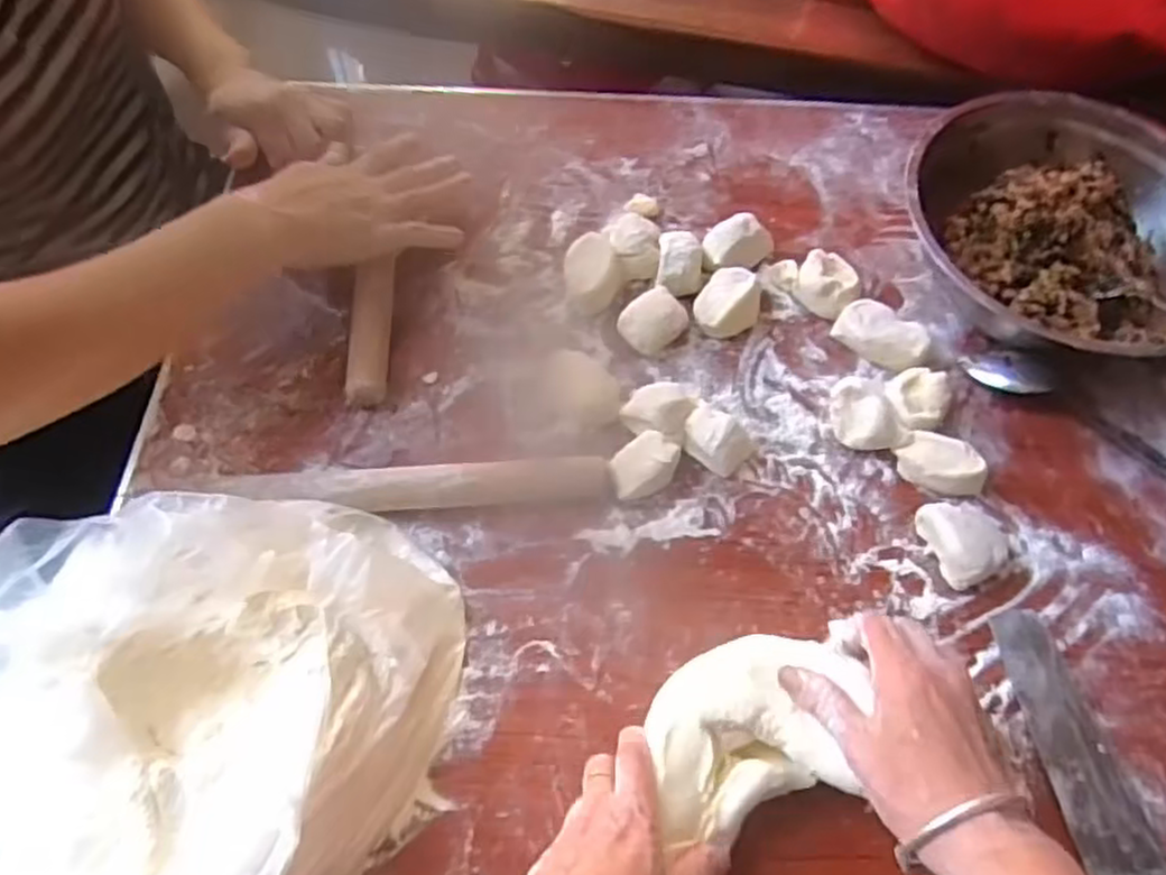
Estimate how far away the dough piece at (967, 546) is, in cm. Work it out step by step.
Edges: (926, 503), (976, 585)
Actual size ≈ 6.0 cm
Size in pixels = √((976 − 926)² + (585 − 503)²) = 96 px
Focal length ≈ 810 px
Distance from the camera = focal length × actual size / size in pixels = 810 × 6.0 / 96 = 50.6 cm
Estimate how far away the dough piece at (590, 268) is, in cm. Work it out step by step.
Edges: (592, 231), (592, 316)
Actual size ≈ 6.4 cm
Size in pixels = 316 − 231 = 85 px
Distance from the camera = focal length × actual size / size in pixels = 810 × 6.4 / 85 = 61.0 cm
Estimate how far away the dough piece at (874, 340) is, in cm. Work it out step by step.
Edges: (839, 314), (926, 359)
Actual size ≈ 7.1 cm
Size in pixels = √((926 − 839)² + (359 − 314)²) = 98 px
Distance from the camera = focal length × actual size / size in pixels = 810 × 7.1 / 98 = 58.7 cm
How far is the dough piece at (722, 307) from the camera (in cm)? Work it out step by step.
Edges: (726, 267), (726, 338)
Actual size ≈ 5.2 cm
Size in pixels = 338 − 267 = 71 px
Distance from the camera = focal length × actual size / size in pixels = 810 × 5.2 / 71 = 59.3 cm
